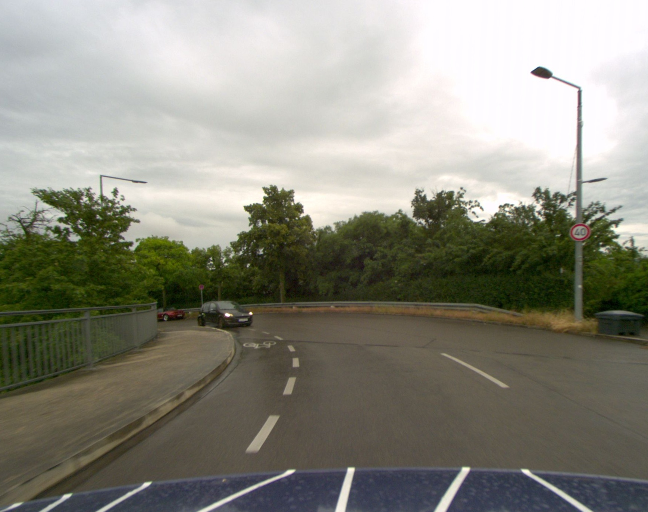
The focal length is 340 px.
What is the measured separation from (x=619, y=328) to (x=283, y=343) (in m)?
10.3

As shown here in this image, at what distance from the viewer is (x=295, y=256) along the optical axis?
98.3 ft

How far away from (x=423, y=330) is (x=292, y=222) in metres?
17.9

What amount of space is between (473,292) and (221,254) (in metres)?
23.4

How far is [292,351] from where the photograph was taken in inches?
388

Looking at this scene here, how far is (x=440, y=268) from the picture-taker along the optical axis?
21.1 meters

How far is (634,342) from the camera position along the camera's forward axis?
348 inches

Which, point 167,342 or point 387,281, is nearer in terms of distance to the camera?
point 167,342

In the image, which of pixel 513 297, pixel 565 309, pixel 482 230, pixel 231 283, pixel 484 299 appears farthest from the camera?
pixel 231 283

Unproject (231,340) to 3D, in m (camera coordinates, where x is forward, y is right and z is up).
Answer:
(11.75, -3.12, -2.92)

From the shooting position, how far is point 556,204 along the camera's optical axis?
1506cm

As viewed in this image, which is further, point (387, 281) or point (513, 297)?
point (387, 281)

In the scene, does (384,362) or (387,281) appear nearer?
(384,362)

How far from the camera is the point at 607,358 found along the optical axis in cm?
738

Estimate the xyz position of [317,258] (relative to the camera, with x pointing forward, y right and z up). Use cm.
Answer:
(2891, -42, -30)

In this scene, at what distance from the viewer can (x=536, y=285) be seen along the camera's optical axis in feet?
47.7

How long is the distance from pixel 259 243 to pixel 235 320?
1214 cm

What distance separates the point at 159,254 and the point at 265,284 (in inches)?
400

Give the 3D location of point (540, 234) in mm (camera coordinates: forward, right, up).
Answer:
(15156, 10071, 1026)

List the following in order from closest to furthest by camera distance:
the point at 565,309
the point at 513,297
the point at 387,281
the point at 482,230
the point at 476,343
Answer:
the point at 476,343 < the point at 565,309 < the point at 513,297 < the point at 482,230 < the point at 387,281

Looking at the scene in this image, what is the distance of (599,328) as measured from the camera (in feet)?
32.0

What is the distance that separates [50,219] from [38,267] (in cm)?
412

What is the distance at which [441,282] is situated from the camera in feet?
67.7
